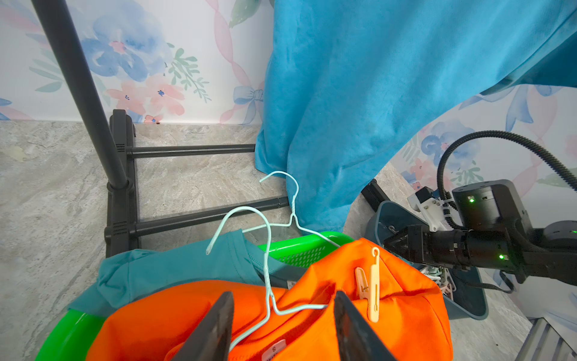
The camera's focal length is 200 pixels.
Please state the horizontal and vertical adjustment that aligns the gripper's axis with the rack located at (111, 137).
1) 22.6 centimetres left, 2.0 centimetres up
2) 22.6 centimetres right, 2.0 centimetres up
Answer: 1
Give me the depth of the rack located at (111, 137).
1) 13.9 centimetres
2) 26.4 centimetres
3) 7.4 centimetres
Answer: 2
